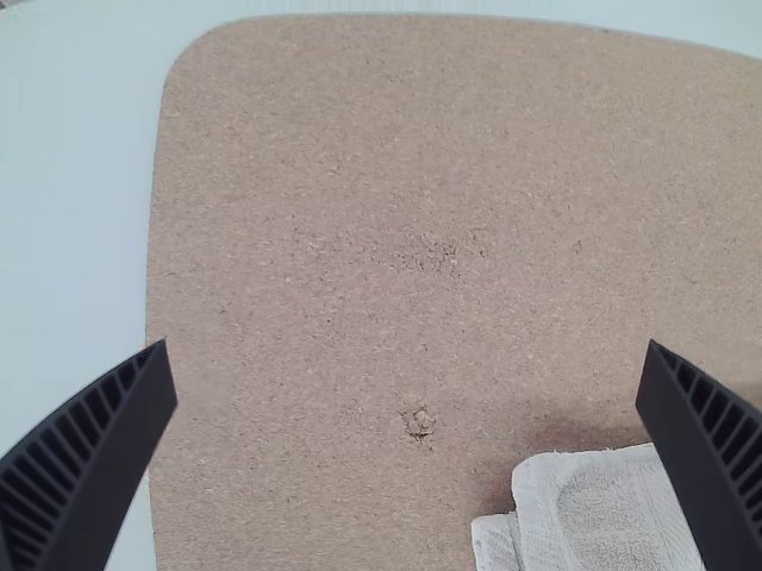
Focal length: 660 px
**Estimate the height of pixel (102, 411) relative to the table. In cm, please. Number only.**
16.8

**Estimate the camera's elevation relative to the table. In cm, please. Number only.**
27.5

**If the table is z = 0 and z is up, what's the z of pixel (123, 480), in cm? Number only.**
16.6

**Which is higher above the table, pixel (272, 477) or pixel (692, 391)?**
pixel (692, 391)

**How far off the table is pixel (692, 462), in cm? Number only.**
16.9

